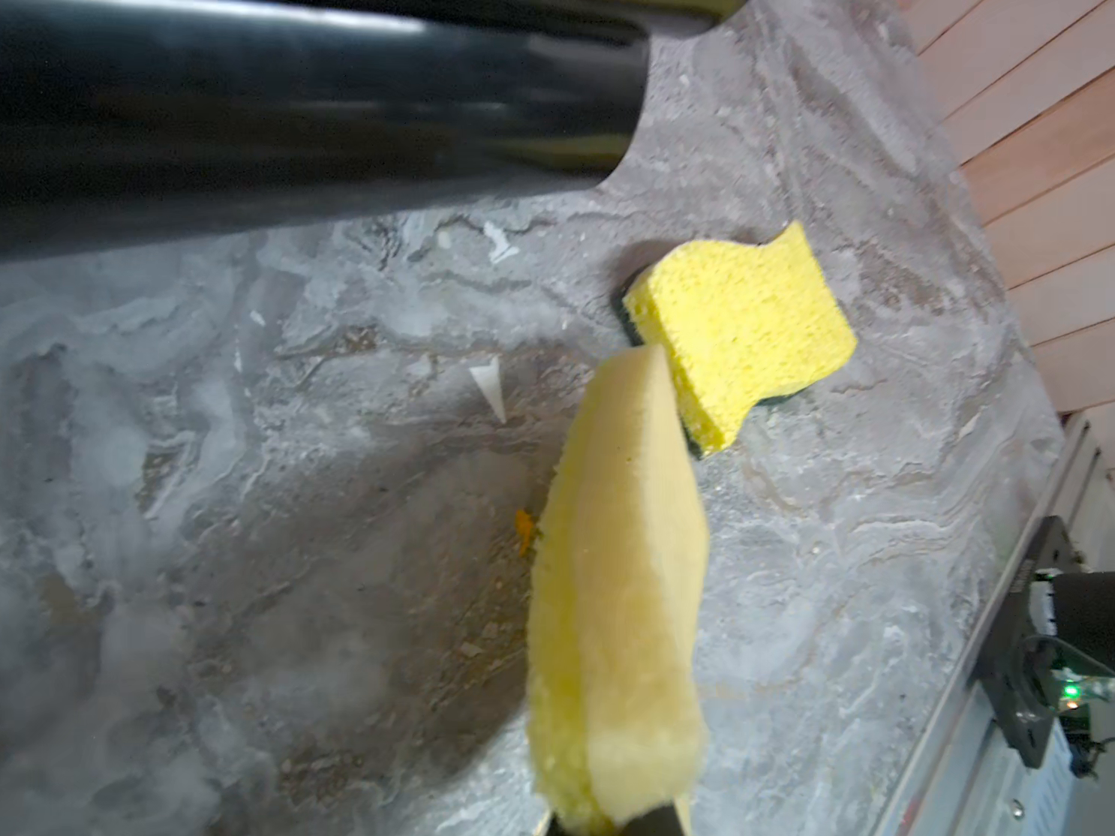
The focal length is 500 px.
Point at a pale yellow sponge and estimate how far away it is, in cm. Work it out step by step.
Location: (738, 308)
Edges: (699, 241), (779, 395)
Size in pixels = √((779 − 699)² + (395 − 241)²) = 174 px
Real size ≈ 6.4 cm
Depth = focal length × real size / size in pixels = 500 × 6.4 / 174 = 18.4 cm
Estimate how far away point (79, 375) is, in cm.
10.6
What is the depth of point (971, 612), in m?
0.305
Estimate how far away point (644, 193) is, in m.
0.215
